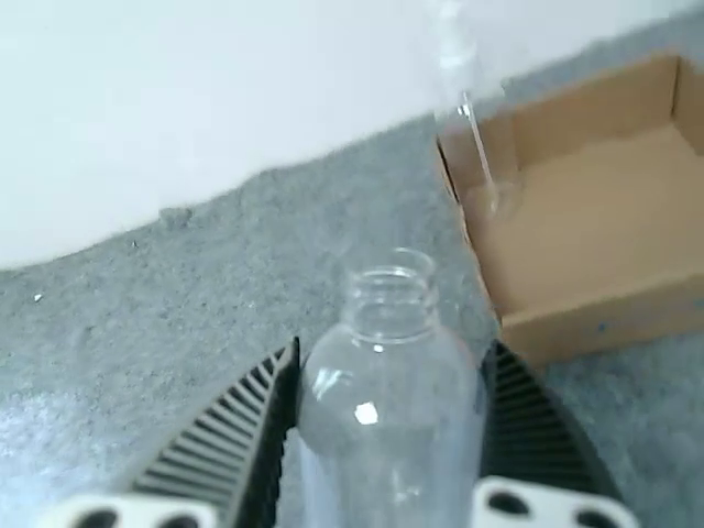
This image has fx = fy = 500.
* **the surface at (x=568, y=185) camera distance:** 358 millimeters.
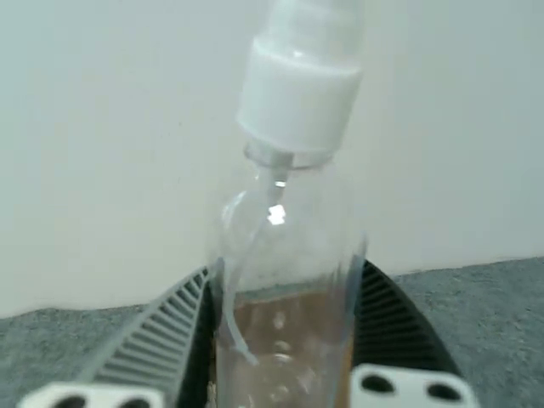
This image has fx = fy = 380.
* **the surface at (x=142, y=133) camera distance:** 392 millimeters.
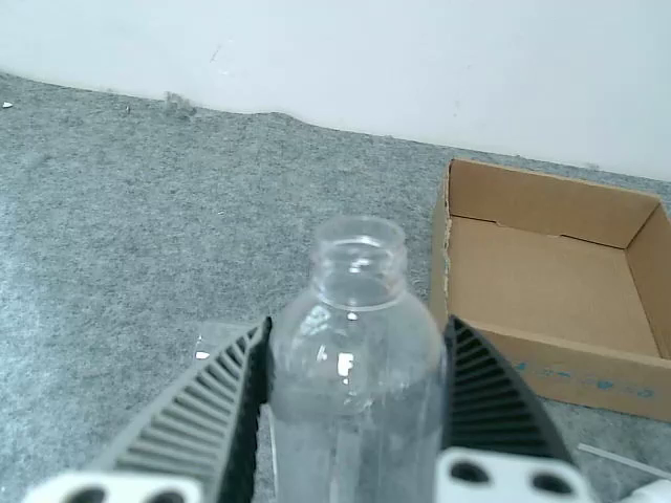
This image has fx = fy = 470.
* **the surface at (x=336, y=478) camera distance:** 112 millimeters.
